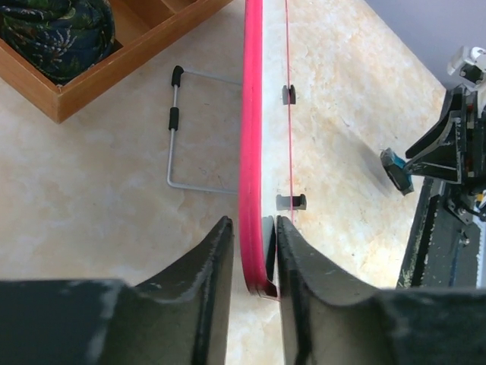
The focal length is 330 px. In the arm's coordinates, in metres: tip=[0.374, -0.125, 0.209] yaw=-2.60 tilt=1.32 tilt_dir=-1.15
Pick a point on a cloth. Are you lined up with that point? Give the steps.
Cloth: at (58, 30)
Spot straight below the gripper: (170, 280)
Offset right in the picture ≈ -0.130 m
Offset up in the picture ≈ 0.189 m
Picture right, in the arm's axes = (cos(yaw), sin(yaw)) = (cos(-2.60), sin(-2.60)) = (-0.857, -0.516)
Picture up, in the arm's axes = (-sin(yaw), cos(yaw)) = (0.516, -0.857)
Move = offset right · picture right + offset up · picture up = -0.130 · (-0.857, -0.516) + 0.189 · (0.516, -0.857) = (0.209, -0.095) m
New position = tip + move = (0.374, -0.125) + (0.209, -0.095) = (0.583, -0.220) m
Length of the move = √(0.209² + (-0.095)²) = 0.230 m
Lined up (within 0.02 m)? 0.230 ≥ 0.02, so no
